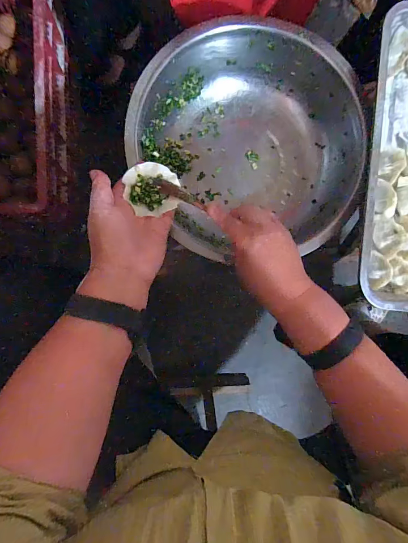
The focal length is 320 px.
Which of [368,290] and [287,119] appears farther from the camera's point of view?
[287,119]

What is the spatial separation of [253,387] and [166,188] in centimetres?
64.1

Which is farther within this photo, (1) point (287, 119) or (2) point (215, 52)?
(1) point (287, 119)

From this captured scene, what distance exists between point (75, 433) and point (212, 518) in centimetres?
14.5

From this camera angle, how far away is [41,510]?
9.72 inches

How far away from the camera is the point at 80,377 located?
0.999 ft

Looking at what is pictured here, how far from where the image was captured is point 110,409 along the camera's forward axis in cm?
32.3

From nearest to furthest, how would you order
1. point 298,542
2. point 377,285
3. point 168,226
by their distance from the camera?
point 298,542
point 168,226
point 377,285

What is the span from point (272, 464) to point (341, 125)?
0.475 metres

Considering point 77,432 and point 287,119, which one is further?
point 287,119

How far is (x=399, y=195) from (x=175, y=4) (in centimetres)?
47.3

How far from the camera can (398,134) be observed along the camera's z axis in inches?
17.81

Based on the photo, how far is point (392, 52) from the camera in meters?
0.428

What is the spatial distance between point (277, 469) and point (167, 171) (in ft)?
1.161

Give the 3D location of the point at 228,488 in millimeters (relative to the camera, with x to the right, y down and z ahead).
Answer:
(20, 183, 266)

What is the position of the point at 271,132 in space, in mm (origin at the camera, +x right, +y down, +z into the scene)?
(116, -240, 547)

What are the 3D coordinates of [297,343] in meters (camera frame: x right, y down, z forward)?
(0.107, 0.082, 0.364)

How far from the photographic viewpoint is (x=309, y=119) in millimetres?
516

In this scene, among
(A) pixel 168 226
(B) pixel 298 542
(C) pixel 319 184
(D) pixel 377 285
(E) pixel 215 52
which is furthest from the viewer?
(C) pixel 319 184

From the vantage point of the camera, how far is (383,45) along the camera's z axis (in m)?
0.394

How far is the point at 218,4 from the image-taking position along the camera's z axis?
21.48 inches

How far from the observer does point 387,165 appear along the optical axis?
430 mm

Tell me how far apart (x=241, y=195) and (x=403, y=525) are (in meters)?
0.457
